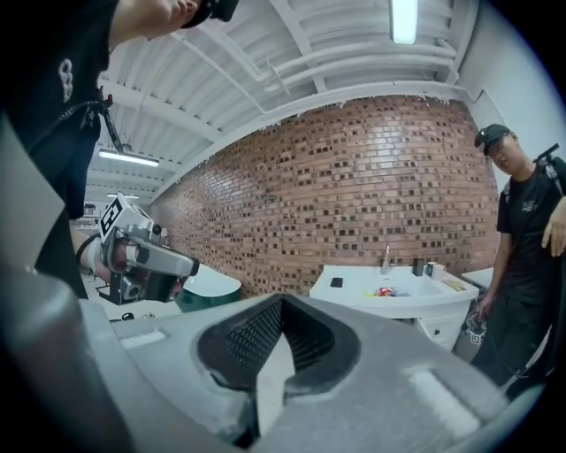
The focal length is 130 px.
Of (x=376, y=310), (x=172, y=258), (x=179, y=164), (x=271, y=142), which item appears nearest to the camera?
(x=172, y=258)

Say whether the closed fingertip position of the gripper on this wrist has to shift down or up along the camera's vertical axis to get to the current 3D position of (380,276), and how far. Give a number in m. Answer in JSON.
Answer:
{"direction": "down", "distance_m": 0.326}

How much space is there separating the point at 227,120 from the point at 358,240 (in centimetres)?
245.9

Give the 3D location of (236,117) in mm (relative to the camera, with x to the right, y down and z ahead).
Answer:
(-739, -1706, 1665)

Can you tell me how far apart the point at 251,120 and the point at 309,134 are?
1.014 metres

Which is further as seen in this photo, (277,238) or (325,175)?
(277,238)

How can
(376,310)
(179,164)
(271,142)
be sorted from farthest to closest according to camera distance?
(179,164)
(271,142)
(376,310)

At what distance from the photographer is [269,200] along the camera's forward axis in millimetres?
1416

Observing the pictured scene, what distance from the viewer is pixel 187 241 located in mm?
2272

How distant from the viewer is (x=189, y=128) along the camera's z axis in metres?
1.532

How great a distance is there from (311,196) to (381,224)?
650 mm

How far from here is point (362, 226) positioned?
101.9 centimetres

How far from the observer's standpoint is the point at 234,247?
165.1cm

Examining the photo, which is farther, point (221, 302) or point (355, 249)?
point (221, 302)

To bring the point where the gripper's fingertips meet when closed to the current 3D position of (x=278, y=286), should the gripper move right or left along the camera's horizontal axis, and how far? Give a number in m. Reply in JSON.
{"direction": "left", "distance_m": 0.059}

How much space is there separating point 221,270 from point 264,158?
1.613 meters

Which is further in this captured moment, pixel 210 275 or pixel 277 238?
pixel 210 275

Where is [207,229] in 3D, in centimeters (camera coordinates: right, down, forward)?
(-120.5, 3.9, 192.8)

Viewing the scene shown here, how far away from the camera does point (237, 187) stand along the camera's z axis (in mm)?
1632

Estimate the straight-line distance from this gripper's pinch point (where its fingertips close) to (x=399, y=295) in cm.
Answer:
109.5

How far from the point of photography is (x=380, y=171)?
0.935 m

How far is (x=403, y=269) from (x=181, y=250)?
3.499 metres

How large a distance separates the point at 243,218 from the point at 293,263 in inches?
31.42

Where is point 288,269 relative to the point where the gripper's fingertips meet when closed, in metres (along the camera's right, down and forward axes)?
(0.052, 0.375, 1.209)

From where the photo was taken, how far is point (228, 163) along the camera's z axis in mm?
1730

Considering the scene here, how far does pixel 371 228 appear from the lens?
3.223 ft

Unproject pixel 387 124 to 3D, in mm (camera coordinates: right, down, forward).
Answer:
(955, -950, 864)
